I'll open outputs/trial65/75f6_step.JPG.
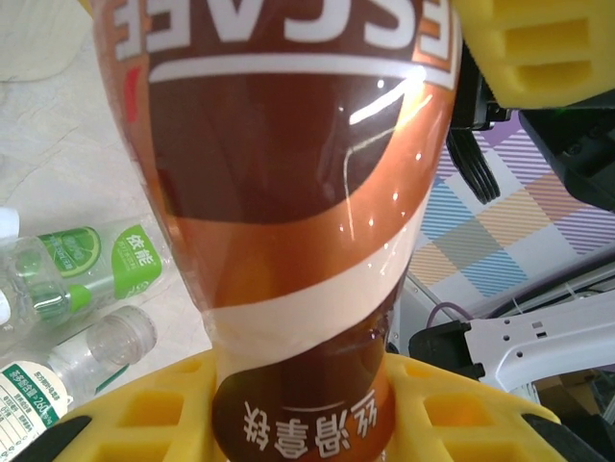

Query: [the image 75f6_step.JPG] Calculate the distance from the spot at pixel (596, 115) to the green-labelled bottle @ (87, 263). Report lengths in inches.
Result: around 11.7 inches
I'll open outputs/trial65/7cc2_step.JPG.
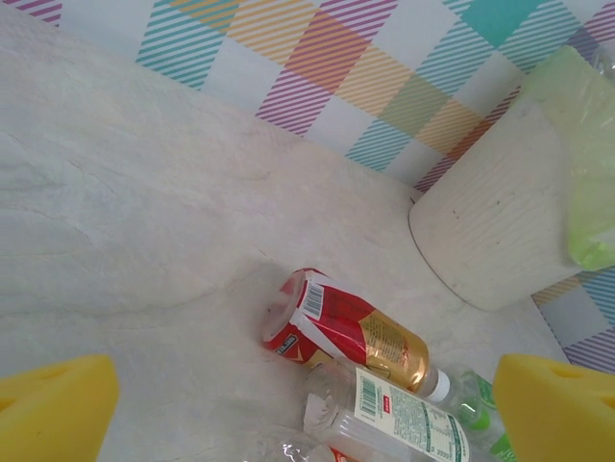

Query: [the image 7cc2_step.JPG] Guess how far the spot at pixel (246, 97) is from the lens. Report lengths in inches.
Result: around 21.5 inches
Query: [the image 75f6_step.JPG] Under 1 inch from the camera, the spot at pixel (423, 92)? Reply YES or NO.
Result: NO
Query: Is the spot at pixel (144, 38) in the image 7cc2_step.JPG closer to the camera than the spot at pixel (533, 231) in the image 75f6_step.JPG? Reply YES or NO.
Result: YES
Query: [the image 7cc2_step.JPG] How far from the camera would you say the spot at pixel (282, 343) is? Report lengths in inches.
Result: around 11.8 inches
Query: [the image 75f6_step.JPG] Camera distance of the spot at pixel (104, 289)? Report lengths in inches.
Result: around 10.2 inches
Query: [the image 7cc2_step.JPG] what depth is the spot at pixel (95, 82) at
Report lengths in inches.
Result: around 16.1 inches
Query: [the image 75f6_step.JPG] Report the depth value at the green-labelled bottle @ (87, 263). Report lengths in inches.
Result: around 10.0 inches
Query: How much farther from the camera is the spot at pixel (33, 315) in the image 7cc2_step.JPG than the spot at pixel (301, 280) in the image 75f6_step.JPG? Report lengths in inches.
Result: 7.2 inches
